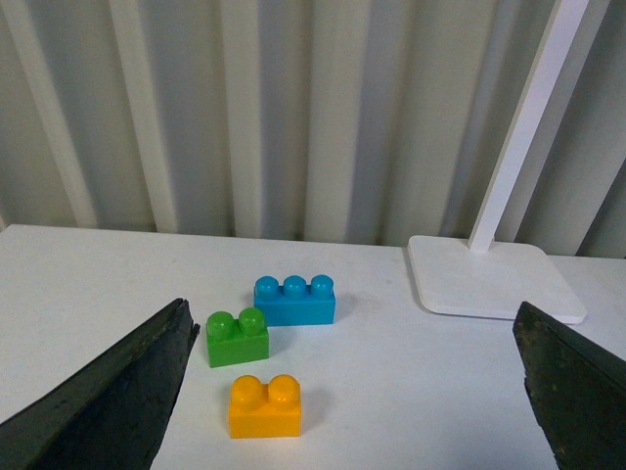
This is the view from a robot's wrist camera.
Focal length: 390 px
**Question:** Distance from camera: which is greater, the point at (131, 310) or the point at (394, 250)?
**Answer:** point at (394, 250)

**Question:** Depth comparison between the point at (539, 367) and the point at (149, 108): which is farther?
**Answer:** point at (149, 108)

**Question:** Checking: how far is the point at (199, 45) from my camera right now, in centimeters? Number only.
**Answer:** 55.9

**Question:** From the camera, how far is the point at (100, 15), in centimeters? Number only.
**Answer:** 54.1

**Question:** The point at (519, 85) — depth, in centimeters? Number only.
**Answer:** 57.6

